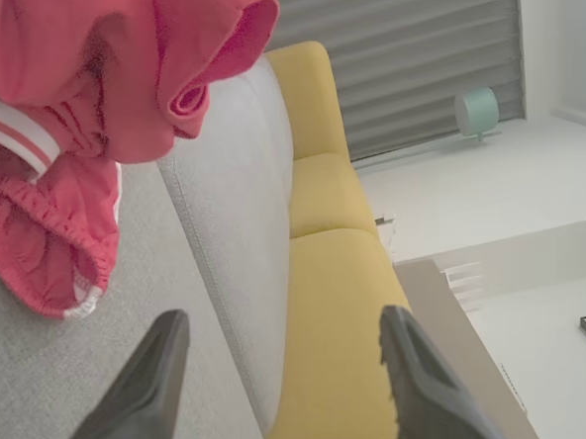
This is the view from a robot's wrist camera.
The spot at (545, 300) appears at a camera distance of 2.08 m.
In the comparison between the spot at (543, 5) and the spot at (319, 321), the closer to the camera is the spot at (319, 321).
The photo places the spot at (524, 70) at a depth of 3.65 m.
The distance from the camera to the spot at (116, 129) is 0.21 m.
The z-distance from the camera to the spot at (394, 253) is 2.21 m.
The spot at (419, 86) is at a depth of 3.71 m.
